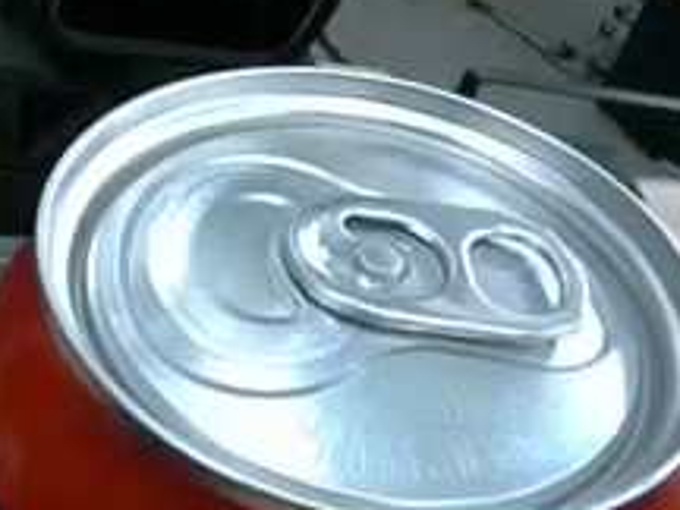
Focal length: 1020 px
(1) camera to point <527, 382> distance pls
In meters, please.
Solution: 0.073
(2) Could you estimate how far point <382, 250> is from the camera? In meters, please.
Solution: 0.077
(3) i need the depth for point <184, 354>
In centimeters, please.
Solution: 6.7
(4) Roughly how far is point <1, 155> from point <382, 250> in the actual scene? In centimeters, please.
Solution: 11.6
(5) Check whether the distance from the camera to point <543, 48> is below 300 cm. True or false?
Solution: False
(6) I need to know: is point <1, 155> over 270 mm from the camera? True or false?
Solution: False
